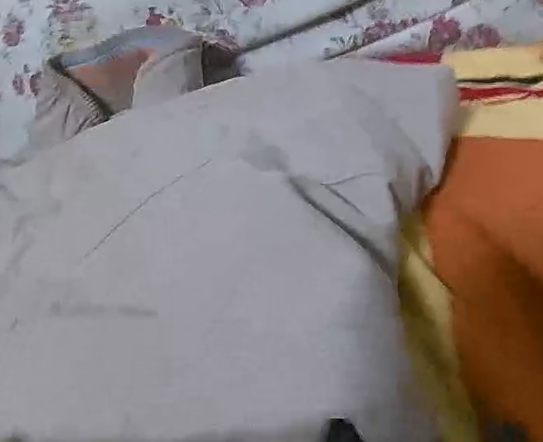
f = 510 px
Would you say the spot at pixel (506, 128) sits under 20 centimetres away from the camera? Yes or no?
no
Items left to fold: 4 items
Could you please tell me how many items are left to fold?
4 items
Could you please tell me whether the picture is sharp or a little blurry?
The picture is a little blurry, with soft detail throughout.
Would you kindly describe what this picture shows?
A pale grey piece of cloth lies in front of a flower-patterned fabric, with orange and yellow cloth to the right.
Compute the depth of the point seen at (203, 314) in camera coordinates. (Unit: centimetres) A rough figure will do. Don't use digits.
fourteen centimetres
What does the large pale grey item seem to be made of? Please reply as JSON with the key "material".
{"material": "fabric"}
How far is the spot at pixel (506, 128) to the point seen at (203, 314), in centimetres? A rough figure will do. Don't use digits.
eighteen centimetres
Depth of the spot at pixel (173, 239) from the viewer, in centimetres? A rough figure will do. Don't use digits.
eighteen centimetres
